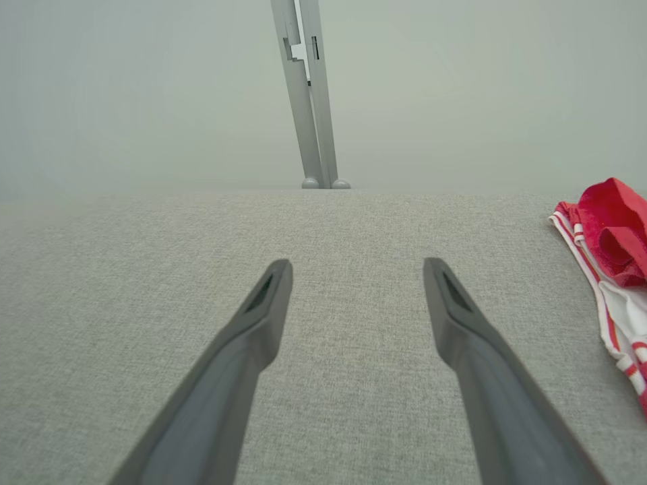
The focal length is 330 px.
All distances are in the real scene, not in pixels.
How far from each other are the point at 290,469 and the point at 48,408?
153 millimetres

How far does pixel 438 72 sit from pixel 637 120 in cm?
34.7

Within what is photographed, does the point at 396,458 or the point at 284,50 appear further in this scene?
the point at 284,50

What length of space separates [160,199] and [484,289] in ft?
1.283

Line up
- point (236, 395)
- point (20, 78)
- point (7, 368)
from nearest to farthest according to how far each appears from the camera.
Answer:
point (236, 395) → point (7, 368) → point (20, 78)

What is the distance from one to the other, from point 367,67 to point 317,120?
136 mm

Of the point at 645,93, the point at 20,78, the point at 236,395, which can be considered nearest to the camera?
the point at 236,395

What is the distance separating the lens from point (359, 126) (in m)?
0.635

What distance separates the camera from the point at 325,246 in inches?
11.44

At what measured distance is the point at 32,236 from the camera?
384 millimetres

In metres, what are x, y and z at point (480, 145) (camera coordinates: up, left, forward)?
(0.181, -0.294, 0.600)

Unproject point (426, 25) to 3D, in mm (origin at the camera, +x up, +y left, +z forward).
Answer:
(346, -165, 513)

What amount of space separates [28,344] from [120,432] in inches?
4.76

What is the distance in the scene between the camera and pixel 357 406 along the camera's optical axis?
0.569 ft

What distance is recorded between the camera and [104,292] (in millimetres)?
278

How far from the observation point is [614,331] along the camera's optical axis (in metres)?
0.183

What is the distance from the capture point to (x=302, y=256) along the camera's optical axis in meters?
0.282

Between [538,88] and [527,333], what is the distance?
1.671 ft

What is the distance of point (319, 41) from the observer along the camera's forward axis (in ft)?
1.858

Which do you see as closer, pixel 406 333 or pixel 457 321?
pixel 457 321

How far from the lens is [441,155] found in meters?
0.630

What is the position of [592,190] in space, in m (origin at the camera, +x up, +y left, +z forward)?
(0.042, -0.217, 0.252)

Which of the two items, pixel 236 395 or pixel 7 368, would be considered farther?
pixel 7 368
